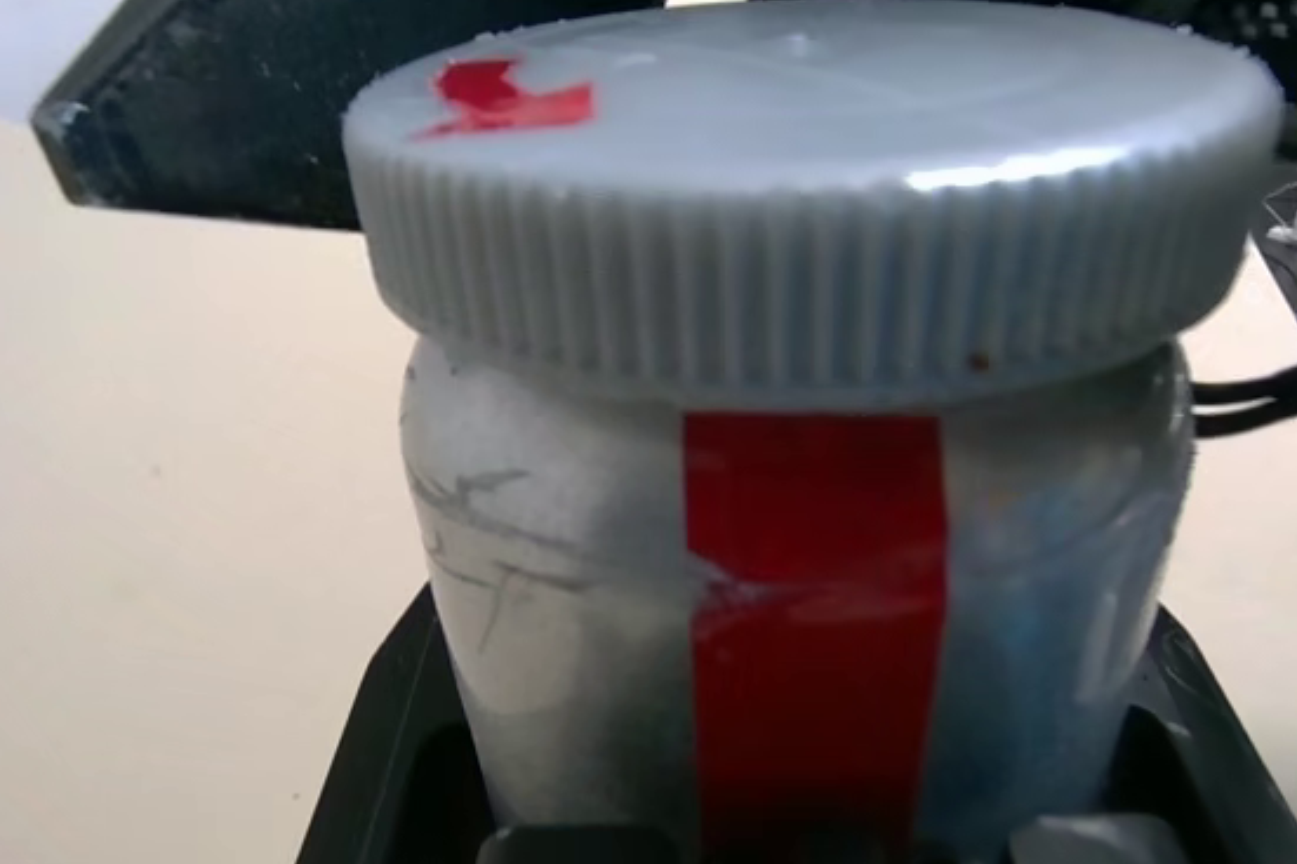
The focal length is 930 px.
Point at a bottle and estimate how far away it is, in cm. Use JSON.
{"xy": [813, 622], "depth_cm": 6.0}
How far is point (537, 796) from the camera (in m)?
0.074
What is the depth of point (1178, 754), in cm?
7.5
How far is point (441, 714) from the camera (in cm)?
8.1
